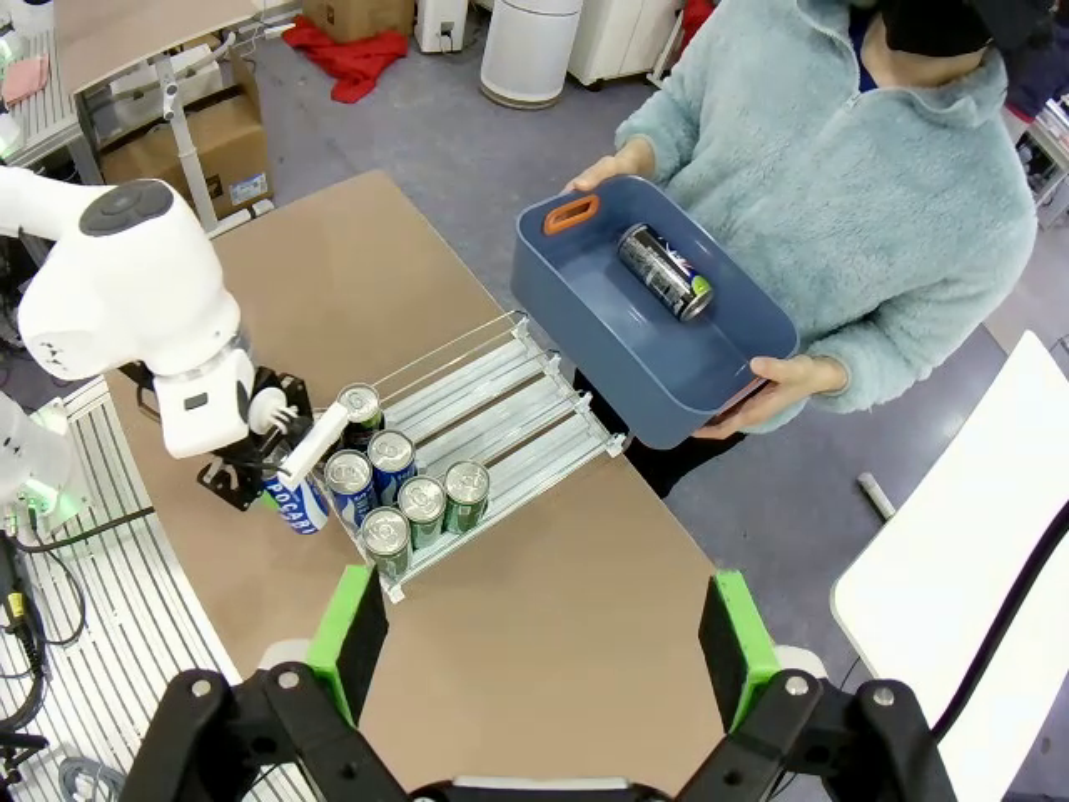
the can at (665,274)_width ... 5.2 cm
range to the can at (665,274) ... 67.9 cm
